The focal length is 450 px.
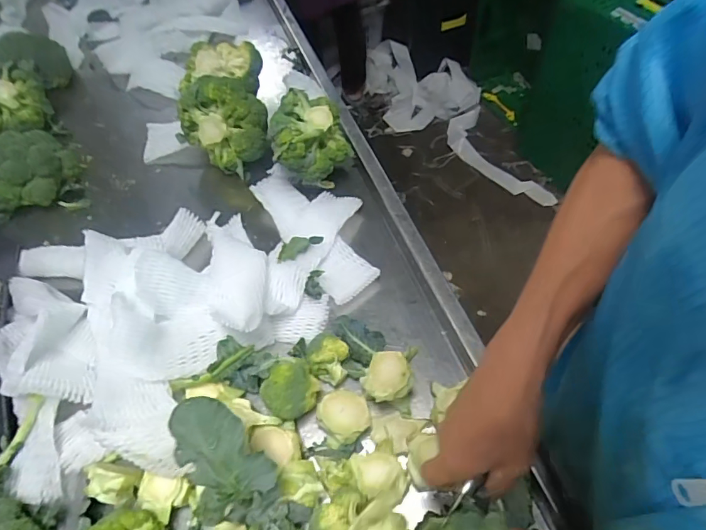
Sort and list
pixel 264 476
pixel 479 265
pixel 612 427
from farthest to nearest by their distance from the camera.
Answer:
pixel 479 265
pixel 264 476
pixel 612 427

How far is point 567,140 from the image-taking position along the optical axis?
1.555m

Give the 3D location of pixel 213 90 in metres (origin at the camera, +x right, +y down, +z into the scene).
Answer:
(-0.194, -0.241, 0.625)

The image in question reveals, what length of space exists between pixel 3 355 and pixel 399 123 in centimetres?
162.9

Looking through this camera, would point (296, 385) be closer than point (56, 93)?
Yes

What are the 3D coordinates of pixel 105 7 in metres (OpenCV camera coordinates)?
(-0.500, -0.521, 0.911)

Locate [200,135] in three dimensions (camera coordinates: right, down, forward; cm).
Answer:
(-22.4, -19.1, 66.3)

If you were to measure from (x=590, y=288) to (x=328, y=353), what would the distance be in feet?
0.915

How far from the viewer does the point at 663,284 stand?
20.7 centimetres

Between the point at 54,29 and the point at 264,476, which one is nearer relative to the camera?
the point at 264,476

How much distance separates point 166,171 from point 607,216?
0.634 meters

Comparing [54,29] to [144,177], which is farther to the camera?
[54,29]

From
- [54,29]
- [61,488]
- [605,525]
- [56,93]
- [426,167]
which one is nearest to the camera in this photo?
[605,525]

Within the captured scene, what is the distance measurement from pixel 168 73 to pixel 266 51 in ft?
0.614

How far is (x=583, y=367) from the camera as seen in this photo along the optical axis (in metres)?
0.307

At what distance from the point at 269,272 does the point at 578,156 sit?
137.0 centimetres

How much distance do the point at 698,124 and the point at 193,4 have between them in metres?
0.964

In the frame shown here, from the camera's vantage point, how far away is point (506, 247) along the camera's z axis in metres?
1.468

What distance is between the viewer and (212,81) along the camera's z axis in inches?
24.67

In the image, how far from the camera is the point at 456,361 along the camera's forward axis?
51.4cm

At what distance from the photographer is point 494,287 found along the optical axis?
1.391 metres

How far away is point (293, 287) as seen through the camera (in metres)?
0.554

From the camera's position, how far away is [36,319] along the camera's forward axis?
18.86 inches
